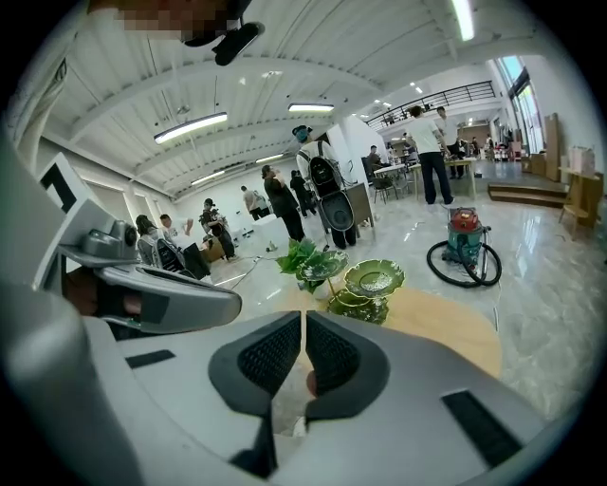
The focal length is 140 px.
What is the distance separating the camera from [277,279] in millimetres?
1917

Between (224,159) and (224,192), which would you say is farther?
(224,192)

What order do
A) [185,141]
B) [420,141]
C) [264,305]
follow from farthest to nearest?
[185,141] > [420,141] > [264,305]

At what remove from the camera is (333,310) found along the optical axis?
547 mm

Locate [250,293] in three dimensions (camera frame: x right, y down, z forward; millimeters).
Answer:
(-691, 707, 1797)

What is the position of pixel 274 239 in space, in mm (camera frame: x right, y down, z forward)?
(-617, -32, 3131)

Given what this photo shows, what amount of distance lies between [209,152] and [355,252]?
172.28 inches

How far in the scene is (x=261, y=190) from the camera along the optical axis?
543.2cm

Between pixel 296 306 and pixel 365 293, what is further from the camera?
pixel 296 306

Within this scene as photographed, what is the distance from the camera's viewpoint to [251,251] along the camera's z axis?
353.7 centimetres

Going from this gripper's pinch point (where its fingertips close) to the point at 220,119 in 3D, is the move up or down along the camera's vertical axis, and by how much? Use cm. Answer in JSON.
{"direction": "up", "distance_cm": 198.0}

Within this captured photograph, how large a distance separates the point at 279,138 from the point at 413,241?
4826 mm

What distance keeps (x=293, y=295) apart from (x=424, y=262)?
128.4 centimetres

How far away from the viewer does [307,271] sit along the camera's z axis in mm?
487

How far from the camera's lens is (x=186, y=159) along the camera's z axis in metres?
2.884

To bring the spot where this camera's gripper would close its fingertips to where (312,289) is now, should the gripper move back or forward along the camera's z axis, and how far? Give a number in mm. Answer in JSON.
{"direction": "forward", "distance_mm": 488}

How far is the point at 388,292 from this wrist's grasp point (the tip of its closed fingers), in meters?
0.368

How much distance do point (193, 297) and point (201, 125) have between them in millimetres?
2791

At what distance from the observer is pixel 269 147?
4.532 metres

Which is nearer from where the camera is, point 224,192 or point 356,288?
point 356,288

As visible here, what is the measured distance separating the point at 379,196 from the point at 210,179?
5.808 m

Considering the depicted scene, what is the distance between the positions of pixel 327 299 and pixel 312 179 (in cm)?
132.9

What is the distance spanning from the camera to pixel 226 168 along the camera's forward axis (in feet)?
14.631

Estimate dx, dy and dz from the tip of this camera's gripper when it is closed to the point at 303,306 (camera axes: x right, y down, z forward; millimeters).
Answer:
(15, 270, 567)

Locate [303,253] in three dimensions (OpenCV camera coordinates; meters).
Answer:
(0.002, 0.053, 0.589)

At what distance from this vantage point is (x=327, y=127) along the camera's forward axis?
401.3cm

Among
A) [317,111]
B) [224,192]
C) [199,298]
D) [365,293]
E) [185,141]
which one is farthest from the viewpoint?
[224,192]
